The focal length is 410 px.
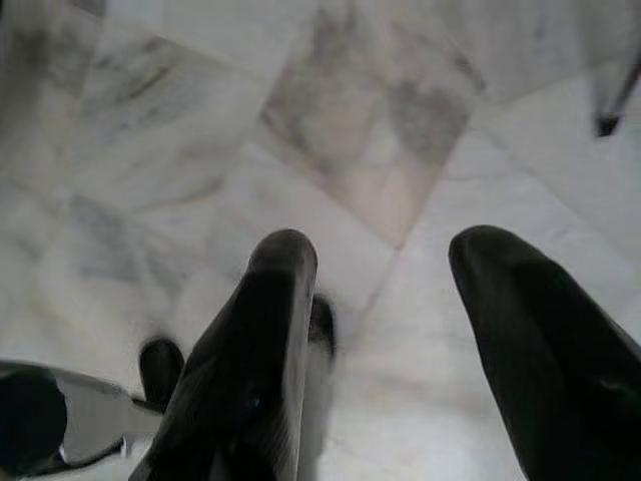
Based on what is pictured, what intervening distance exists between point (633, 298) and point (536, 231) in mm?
160

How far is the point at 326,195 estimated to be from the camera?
64.2 cm

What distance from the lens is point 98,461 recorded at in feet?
1.26

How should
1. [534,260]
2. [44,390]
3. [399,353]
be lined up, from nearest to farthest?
[534,260] < [44,390] < [399,353]

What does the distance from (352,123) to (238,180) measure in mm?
206

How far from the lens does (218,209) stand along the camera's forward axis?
66.3 cm

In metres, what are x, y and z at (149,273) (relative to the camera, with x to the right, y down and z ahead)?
(-0.282, 0.057, 0.670)

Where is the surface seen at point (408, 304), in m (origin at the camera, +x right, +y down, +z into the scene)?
(0.134, 0.099, 0.610)

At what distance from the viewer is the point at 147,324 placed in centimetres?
66.4

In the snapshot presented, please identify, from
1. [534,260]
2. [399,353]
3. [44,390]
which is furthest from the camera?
[399,353]

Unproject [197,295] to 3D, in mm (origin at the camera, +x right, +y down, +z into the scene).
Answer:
(-197, 92, 655)

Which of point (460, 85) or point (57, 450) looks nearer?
point (57, 450)

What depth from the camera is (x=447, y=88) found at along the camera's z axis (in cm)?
63.0

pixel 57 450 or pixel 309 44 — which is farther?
pixel 309 44

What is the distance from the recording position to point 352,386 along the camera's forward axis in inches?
24.08

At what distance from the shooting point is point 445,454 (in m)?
0.59

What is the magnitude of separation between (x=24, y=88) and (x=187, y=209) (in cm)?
50.6

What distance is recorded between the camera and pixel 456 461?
1.922ft

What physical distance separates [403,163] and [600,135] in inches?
11.45

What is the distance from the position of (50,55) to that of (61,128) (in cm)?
17.0

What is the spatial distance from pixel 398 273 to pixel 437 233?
0.08 metres

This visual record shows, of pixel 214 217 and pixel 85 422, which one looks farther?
pixel 214 217

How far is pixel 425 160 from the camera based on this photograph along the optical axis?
0.63 meters
